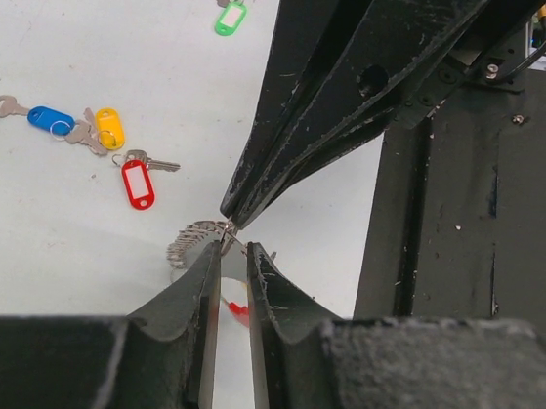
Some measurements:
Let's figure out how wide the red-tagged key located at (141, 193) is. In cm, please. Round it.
2 cm.
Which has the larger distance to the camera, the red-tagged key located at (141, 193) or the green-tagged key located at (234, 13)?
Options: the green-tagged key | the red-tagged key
the green-tagged key
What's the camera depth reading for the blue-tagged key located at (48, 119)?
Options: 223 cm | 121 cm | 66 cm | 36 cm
36 cm
